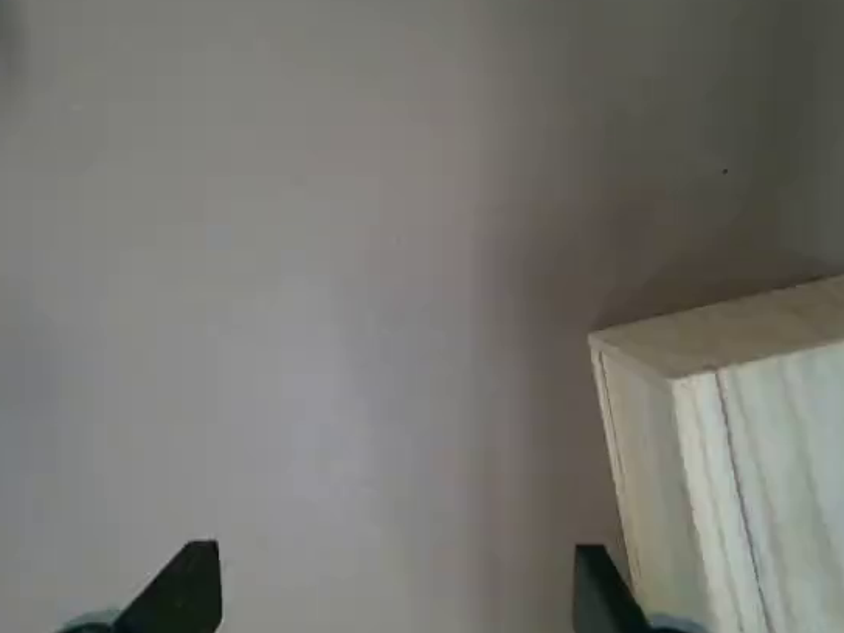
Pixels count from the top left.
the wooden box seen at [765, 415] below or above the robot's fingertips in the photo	above
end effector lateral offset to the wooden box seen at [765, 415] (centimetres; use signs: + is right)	20.4
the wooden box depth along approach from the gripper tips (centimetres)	20.6
